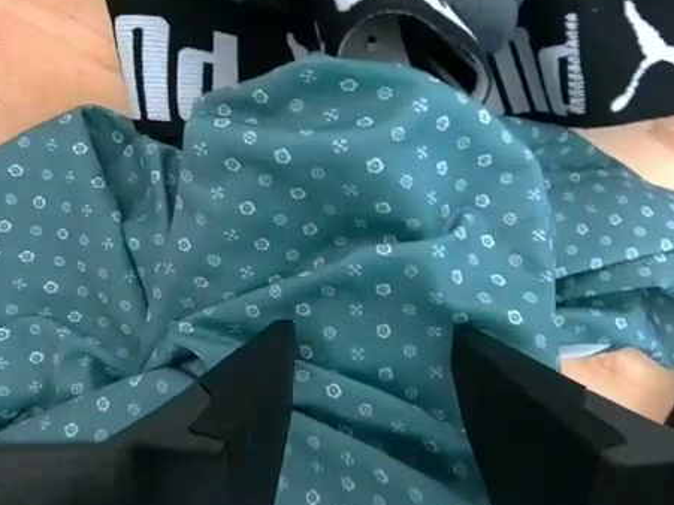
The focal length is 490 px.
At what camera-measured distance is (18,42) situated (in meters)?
0.131

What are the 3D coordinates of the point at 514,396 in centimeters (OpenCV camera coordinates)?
(2.9, 2.3, 7.8)

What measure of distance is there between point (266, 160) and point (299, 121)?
0.011 m

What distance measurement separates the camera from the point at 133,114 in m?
0.125

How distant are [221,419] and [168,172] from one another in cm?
8.0

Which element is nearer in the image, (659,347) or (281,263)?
(281,263)

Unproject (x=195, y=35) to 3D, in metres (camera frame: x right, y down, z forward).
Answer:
(-0.036, -0.054, 0.121)

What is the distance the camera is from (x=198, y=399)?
0.222ft

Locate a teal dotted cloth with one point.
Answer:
[298, 227]

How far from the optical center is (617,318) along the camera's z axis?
14.5 cm

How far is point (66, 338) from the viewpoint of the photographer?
0.123 meters

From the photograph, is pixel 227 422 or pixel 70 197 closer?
pixel 227 422

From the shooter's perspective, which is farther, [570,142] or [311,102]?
[570,142]

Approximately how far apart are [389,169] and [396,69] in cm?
2.0

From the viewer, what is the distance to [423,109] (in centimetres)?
10.0

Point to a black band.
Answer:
[553, 57]

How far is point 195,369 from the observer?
113 millimetres

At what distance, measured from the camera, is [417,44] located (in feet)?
0.342

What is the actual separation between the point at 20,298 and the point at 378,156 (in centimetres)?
10.0
